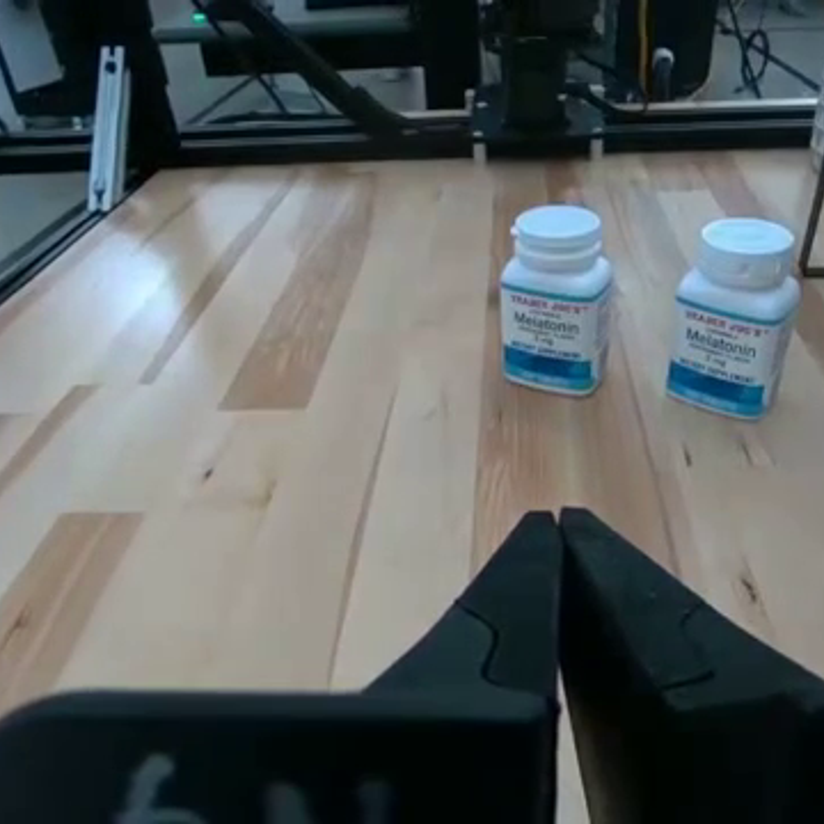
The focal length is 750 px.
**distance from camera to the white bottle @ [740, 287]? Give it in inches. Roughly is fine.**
about 12 inches

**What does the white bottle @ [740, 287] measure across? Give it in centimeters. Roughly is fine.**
about 5 centimeters

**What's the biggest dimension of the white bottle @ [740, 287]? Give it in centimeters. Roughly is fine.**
about 9 centimeters

